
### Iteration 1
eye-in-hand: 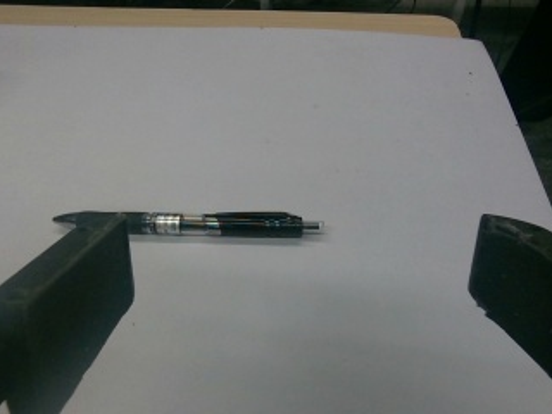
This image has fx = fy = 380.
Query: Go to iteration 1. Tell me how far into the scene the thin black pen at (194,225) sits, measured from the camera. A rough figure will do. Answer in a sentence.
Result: The thin black pen at (194,225) is at a depth of 8 inches.
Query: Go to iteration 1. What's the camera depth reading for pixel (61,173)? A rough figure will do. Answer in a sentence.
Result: The z-distance from the camera to pixel (61,173) is 9 inches.

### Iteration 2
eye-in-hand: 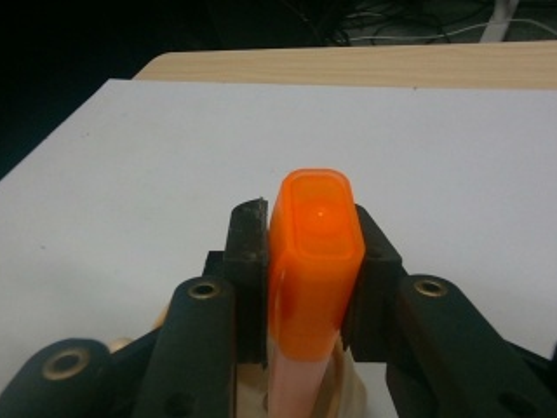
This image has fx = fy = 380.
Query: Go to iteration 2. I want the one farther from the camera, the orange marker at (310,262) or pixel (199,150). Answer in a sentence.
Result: Comparing how far the orange marker at (310,262) and pixel (199,150) are from the camera, the farther is pixel (199,150).
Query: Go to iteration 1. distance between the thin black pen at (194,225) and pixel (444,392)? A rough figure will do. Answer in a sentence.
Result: From the thin black pen at (194,225) to pixel (444,392) it is 5 inches.

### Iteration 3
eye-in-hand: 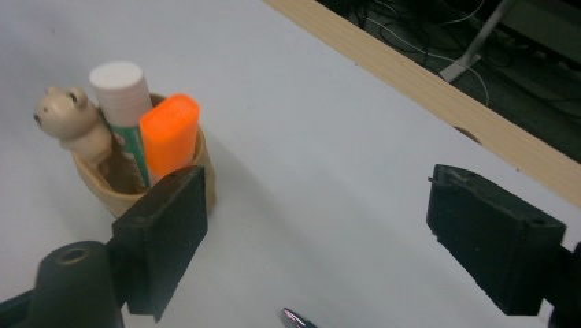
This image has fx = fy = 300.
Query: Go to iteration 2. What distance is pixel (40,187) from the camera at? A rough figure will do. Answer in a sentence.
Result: From the lens, pixel (40,187) is about 15 inches away.
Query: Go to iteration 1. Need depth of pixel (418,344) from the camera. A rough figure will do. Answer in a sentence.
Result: From the lens, pixel (418,344) is about 6 inches away.
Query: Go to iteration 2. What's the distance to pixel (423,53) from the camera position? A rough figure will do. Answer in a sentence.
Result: The image puts pixel (423,53) at a depth of 15 inches.
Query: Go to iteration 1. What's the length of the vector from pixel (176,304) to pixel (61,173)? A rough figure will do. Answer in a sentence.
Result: The estimated distance from pixel (61,173) to pixel (176,304) is 5 inches.
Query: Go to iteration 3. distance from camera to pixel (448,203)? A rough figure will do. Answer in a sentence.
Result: The estimated depth of pixel (448,203) from the camera is 3 inches.
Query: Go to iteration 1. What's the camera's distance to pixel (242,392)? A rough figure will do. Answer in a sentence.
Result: Measured from the camera, pixel (242,392) is 6 inches away.
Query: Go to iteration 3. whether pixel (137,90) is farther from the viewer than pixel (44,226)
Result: no
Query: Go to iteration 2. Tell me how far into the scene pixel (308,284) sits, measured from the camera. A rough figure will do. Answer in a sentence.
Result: From the lens, pixel (308,284) is about 3 inches away.
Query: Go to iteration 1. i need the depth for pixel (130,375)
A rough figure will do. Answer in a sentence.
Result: Pixel (130,375) is at a depth of 6 inches.
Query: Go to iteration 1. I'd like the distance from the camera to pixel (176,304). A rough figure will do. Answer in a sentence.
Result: The camera depth at pixel (176,304) is 7 inches.
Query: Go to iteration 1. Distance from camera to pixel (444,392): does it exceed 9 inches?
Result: no
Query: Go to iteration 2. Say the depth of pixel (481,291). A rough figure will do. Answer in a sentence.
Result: Pixel (481,291) appears at a camera distance of 8 inches.
